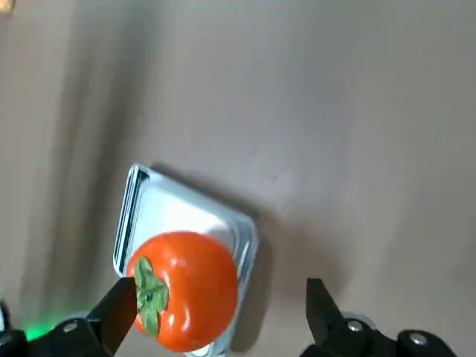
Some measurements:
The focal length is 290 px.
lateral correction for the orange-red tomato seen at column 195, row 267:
left
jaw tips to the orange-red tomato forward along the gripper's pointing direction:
37 millimeters
